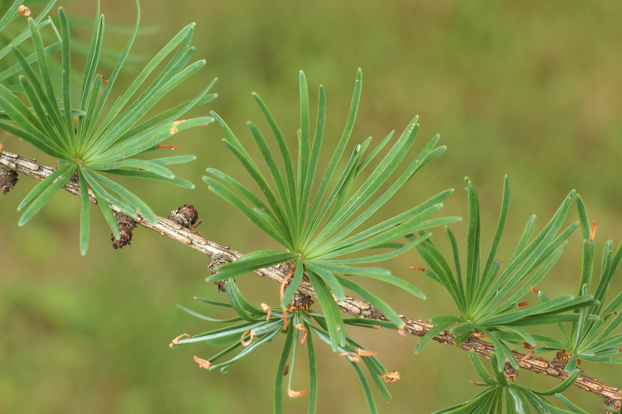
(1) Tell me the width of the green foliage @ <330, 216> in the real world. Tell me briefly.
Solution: Something like 43 mm.
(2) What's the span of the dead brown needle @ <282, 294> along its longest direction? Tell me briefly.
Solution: I'd put the dead brown needle @ <282, 294> at 10 mm.
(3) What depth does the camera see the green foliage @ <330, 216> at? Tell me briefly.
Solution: Close to 94 mm.
